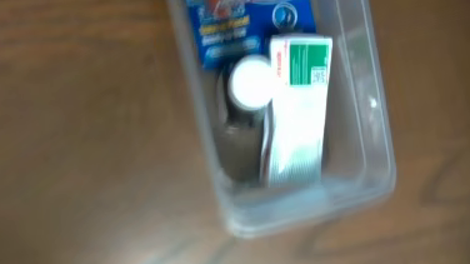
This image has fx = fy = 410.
Which of the white cap at x=251, y=81 or the blue printed package sits with a smaller gap to the image's lower border? the white cap
Measuring in pixels up from the bottom edge of the photo, is the white cap at x=251, y=81 at a greater height than the blue printed package? no
